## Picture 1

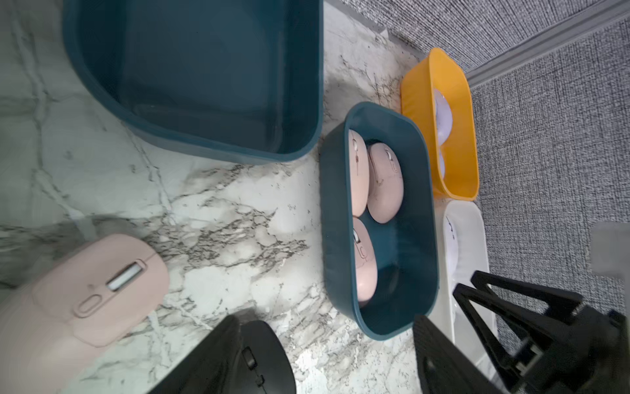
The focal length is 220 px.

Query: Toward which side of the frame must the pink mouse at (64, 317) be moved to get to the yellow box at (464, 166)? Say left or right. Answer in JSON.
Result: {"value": "right"}
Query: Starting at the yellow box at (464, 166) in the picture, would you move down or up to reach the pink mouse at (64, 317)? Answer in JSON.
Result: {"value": "down"}
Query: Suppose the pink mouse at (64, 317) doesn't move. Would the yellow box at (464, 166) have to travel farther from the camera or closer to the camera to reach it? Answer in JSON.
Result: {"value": "closer"}
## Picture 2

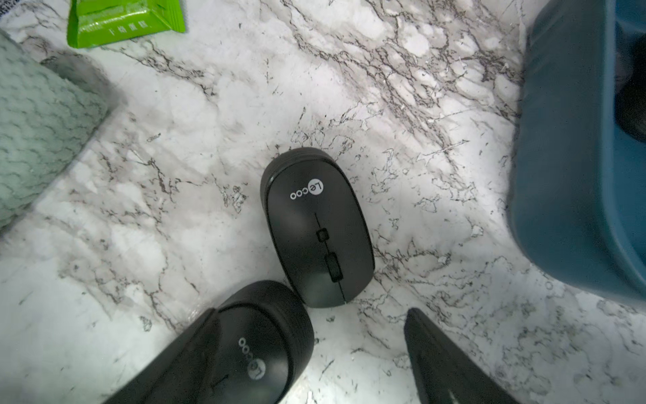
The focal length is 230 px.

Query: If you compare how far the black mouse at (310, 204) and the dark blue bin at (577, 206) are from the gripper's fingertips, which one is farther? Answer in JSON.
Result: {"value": "dark blue bin"}
